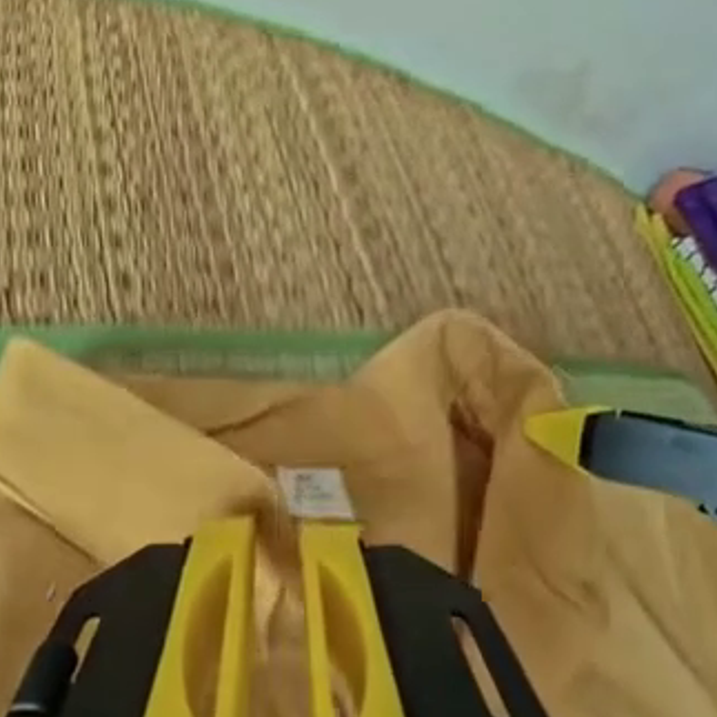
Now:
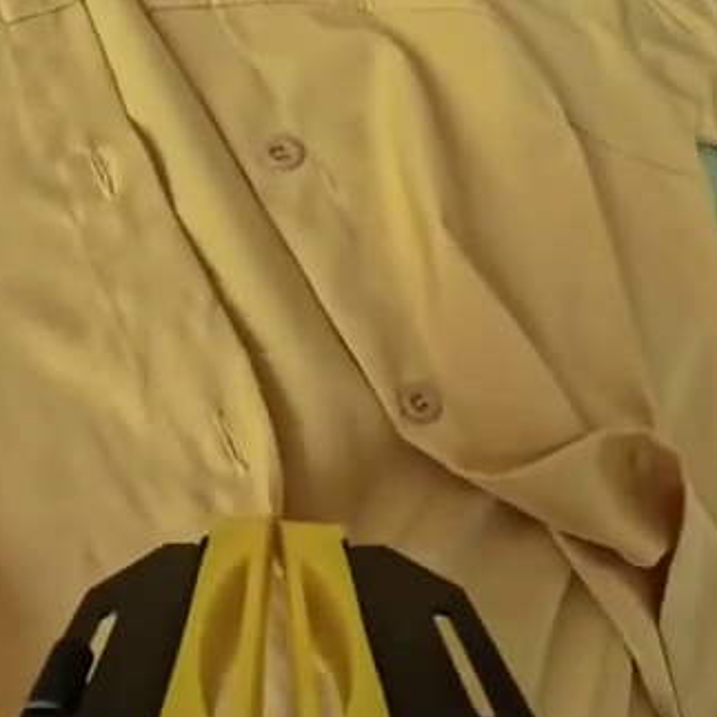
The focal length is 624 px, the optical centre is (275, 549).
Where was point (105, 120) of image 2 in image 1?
out of view
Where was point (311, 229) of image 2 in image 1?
out of view
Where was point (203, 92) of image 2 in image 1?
out of view
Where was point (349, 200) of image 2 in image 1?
out of view
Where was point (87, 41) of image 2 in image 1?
out of view
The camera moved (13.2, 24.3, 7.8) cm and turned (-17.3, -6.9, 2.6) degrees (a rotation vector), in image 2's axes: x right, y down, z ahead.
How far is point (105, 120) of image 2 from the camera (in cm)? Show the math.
In image 1: out of view, so can't triangulate
Depth ≈ 14.3 cm
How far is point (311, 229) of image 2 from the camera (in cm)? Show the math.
In image 1: out of view, so can't triangulate
Depth ≈ 16.1 cm
